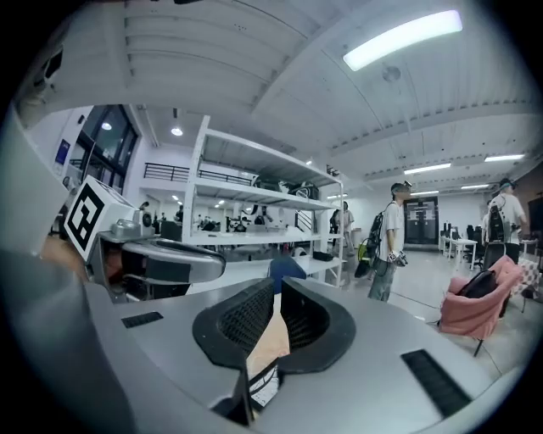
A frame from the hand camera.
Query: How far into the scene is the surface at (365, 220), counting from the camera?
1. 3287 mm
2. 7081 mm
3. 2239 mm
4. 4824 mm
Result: 4
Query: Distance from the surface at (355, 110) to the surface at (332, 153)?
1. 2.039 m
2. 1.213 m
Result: 2
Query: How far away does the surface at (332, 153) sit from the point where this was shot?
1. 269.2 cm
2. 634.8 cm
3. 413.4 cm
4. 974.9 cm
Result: 1
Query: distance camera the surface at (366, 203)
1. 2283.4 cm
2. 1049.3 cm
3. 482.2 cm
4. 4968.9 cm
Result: 3
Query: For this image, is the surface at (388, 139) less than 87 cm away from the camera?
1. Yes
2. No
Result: 2
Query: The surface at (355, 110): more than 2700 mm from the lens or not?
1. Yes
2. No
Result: 2
